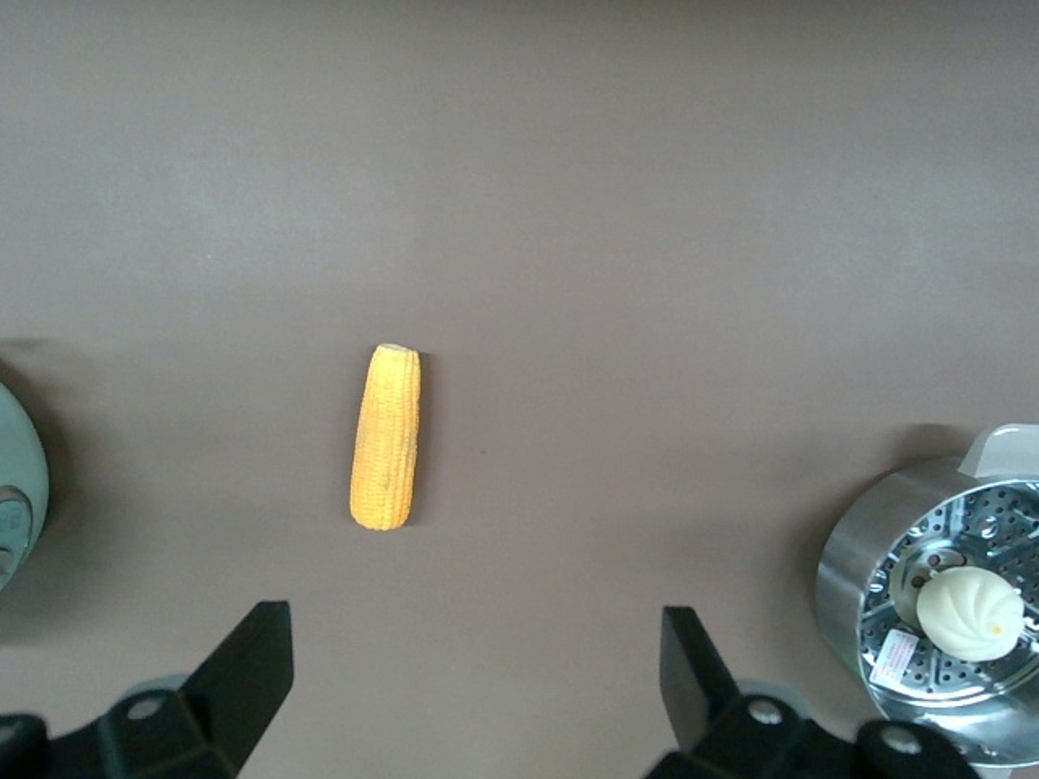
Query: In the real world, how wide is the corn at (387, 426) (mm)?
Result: About 47 mm.
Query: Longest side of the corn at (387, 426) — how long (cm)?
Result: About 15.3 cm.
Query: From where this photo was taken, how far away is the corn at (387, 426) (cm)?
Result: About 50.7 cm.
